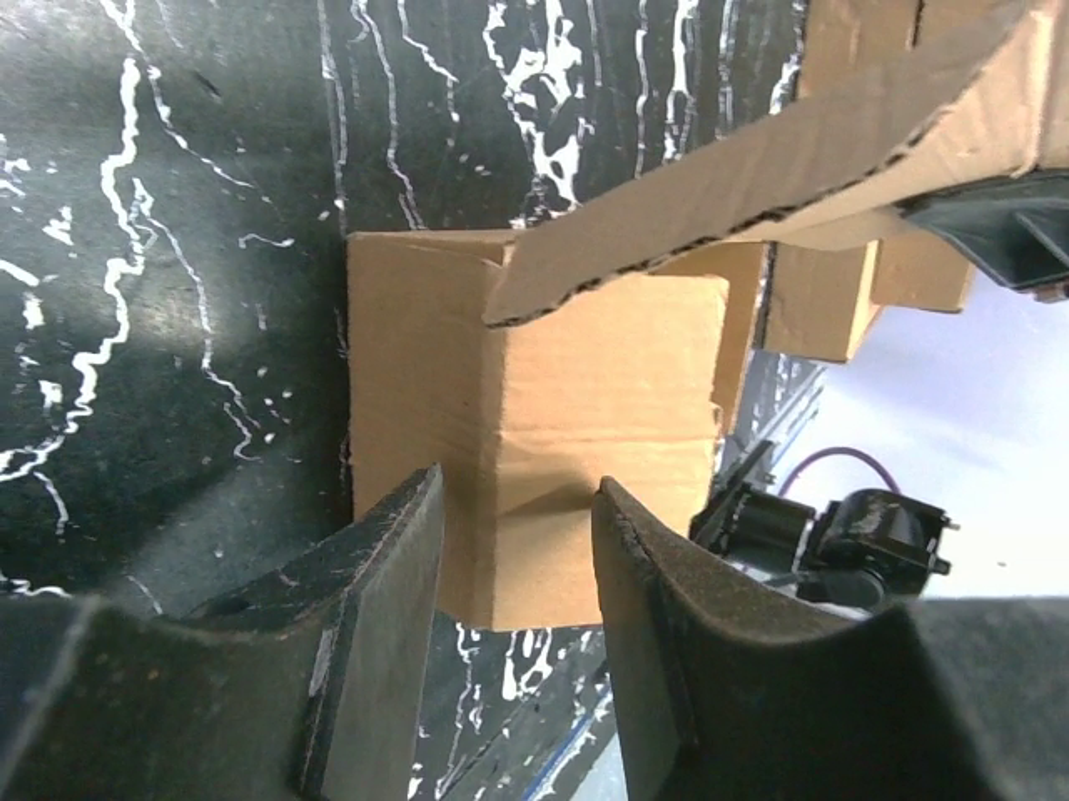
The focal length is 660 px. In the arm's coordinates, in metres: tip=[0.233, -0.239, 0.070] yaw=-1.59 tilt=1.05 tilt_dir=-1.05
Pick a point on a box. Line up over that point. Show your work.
Box: pixel (568, 403)
Spot straight below the gripper: (514, 488)
Gap right in the picture ≈ 0.006 m
Gap up in the picture ≈ 0.021 m
Picture right, in the arm's axes = (cos(yaw), sin(yaw)) = (cos(-1.59), sin(-1.59)) = (-0.019, -1.000)
Picture up, in the arm's axes = (-sin(yaw), cos(yaw)) = (1.000, -0.019)
Move = gap right · picture right + gap up · picture up = 0.006 · (-0.019, -1.000) + 0.021 · (1.000, -0.019) = (0.021, -0.006) m
Target = tip + move = (0.233, -0.239) + (0.021, -0.006) = (0.254, -0.245) m
Distance to move = √(0.021² + (-0.006)²) = 0.022 m
Already lined up (within 0.02 m)? 0.022 ≥ 0.02, so no
